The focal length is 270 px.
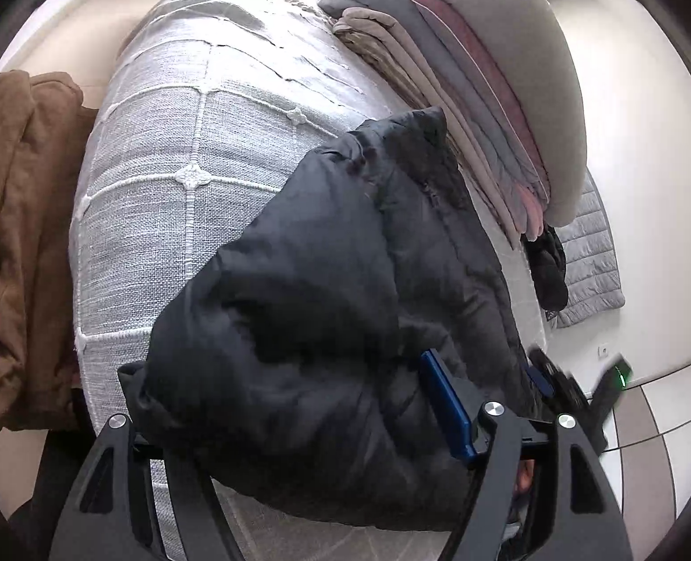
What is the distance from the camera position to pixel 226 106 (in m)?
0.139

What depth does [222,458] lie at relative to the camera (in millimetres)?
61

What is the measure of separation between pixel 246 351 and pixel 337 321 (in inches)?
1.34

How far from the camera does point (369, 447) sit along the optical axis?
0.290 feet

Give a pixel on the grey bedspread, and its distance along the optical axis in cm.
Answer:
[187, 148], 11.7 cm

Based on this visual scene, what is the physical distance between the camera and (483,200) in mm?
624

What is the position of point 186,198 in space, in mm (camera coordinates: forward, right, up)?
(114, -78, 41)

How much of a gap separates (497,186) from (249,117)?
26.33 inches

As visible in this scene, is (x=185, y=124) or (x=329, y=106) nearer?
(x=185, y=124)

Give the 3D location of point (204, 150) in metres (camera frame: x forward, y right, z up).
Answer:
(0.124, -0.078, 0.073)

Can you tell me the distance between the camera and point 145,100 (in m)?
0.104

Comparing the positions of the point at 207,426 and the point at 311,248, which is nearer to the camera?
the point at 207,426

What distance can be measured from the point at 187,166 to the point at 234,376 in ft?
0.370

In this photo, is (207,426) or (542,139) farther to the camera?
(542,139)

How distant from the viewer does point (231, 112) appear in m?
0.142

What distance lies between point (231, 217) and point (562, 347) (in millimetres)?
2326

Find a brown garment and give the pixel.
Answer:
(28,238)

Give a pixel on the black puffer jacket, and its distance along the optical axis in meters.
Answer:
[342, 313], 0.096 meters

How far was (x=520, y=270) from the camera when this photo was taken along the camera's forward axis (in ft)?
2.620

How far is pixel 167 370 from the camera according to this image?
58 mm
